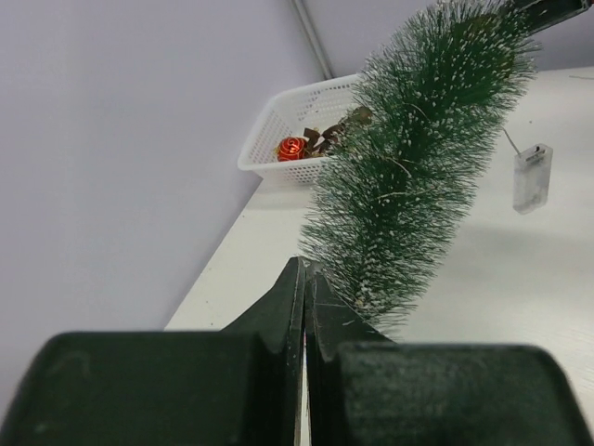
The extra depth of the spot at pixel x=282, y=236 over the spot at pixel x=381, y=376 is seventy-one centimetres.
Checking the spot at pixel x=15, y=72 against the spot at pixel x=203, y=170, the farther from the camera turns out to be the spot at pixel x=203, y=170.
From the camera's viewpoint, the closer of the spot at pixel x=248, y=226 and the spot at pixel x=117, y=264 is the spot at pixel x=117, y=264.
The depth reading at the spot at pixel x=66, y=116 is fifty-four centimetres.
